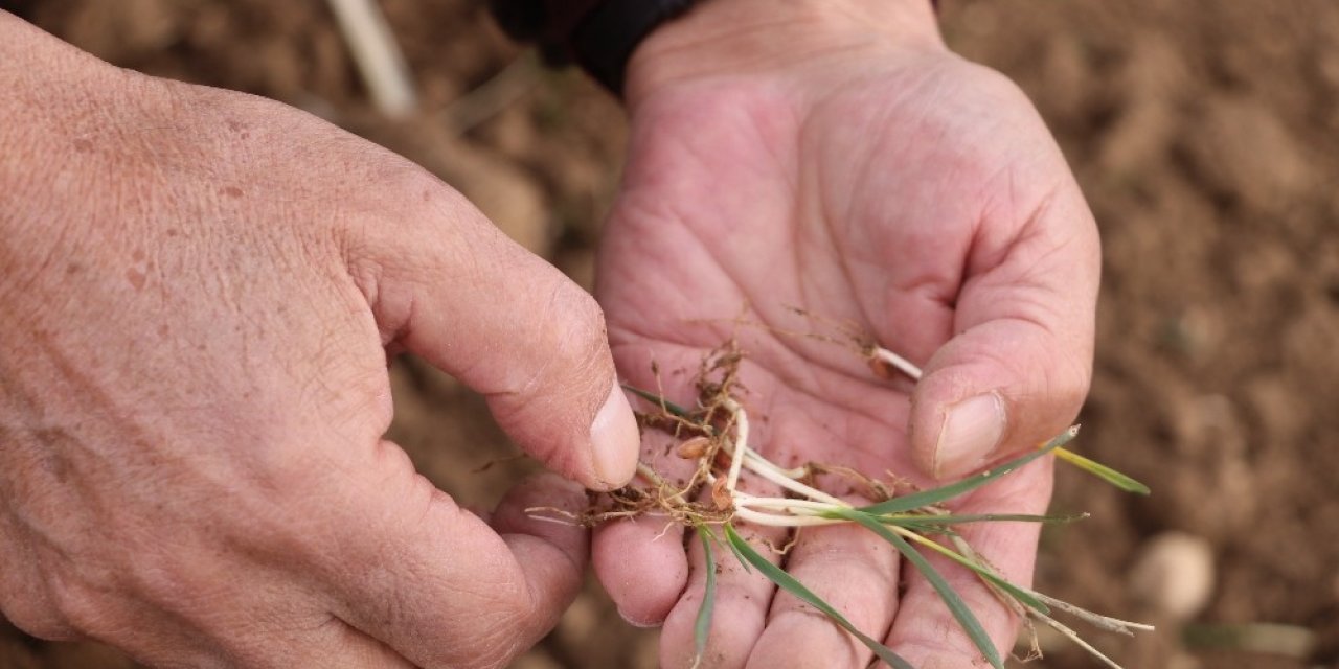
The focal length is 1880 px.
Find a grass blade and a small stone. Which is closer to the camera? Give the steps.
Grass blade: pixel (966, 482), depth ~ 32.4 cm
Small stone: pixel (1175, 574), depth ~ 46.9 cm
Compare the depths: 32.4 < 46.9
Closer to the camera: grass blade
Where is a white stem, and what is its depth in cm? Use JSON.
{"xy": [784, 520], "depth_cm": 33.6}
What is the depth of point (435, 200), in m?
0.311
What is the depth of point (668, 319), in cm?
38.2
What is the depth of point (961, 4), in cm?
60.3
